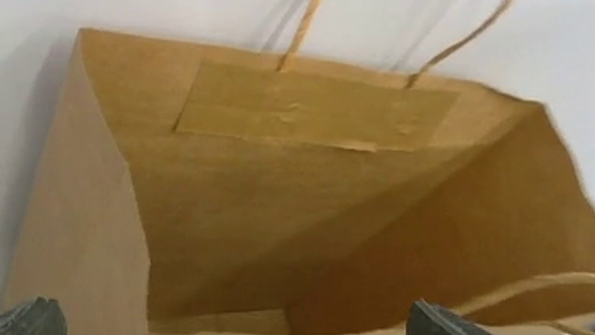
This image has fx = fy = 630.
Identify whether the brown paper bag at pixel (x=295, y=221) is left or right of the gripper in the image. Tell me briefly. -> Looks like right.
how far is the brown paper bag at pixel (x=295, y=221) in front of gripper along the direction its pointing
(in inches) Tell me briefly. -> 7.3 in.
